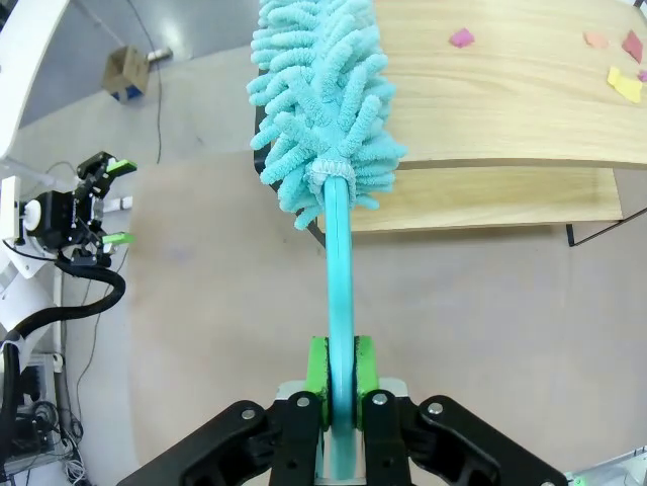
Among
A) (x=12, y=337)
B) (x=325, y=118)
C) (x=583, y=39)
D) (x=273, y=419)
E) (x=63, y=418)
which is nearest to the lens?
(x=273, y=419)

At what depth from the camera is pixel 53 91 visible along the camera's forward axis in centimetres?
193.3

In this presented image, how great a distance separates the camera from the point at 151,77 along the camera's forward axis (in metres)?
1.835

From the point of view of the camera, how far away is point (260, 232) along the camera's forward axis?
23.69 inches

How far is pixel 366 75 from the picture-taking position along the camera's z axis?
137 mm

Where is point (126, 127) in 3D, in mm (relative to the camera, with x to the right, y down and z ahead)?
(-1107, -697, 1788)

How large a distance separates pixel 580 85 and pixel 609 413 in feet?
1.838

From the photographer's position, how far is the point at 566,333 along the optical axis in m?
0.489

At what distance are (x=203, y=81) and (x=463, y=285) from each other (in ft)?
5.821

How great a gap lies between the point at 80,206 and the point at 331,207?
1.390 feet

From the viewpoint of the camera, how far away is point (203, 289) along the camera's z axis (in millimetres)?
601

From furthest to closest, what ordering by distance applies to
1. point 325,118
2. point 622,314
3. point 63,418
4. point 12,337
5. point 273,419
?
point 63,418
point 622,314
point 12,337
point 325,118
point 273,419

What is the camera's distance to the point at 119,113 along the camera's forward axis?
5.974 feet

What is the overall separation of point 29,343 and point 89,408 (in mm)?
1605

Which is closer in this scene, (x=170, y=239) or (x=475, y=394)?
(x=475, y=394)

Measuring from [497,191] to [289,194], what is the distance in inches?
12.92

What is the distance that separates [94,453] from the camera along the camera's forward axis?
1.515 metres

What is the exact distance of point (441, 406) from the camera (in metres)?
0.099

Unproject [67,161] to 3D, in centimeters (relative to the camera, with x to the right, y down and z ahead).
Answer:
(-159.1, -55.2, 184.4)

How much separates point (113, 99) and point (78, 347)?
4.841 feet

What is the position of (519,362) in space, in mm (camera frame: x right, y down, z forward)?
(310, 177, 497)

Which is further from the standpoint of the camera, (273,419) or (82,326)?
(82,326)

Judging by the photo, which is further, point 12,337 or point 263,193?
point 263,193
